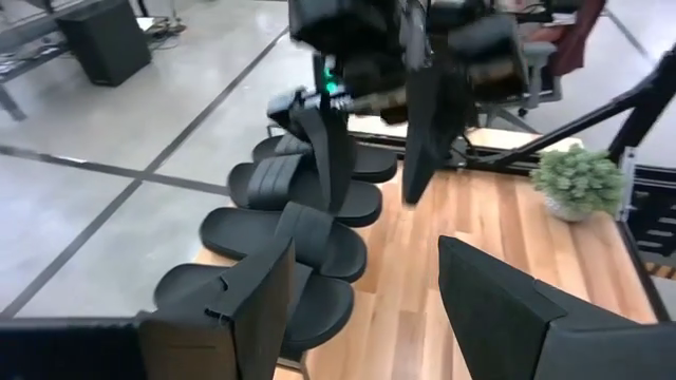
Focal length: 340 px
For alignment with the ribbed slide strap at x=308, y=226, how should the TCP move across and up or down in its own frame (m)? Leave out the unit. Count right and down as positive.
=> -0.052, 0.138
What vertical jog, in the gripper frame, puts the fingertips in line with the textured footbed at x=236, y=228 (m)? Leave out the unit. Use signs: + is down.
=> 0.154
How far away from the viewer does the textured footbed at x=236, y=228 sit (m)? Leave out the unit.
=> 0.477
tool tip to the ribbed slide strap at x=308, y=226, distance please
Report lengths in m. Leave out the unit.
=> 0.341
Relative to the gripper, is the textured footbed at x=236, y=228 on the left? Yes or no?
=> yes
